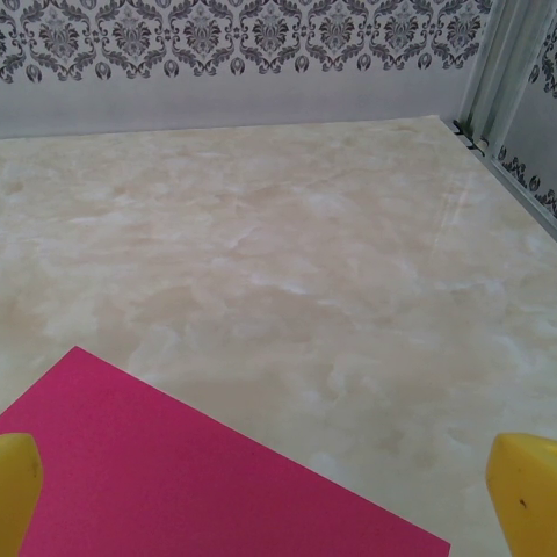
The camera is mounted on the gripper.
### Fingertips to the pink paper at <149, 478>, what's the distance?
Roughly 10.7 cm.

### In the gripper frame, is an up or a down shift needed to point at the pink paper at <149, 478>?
Down.

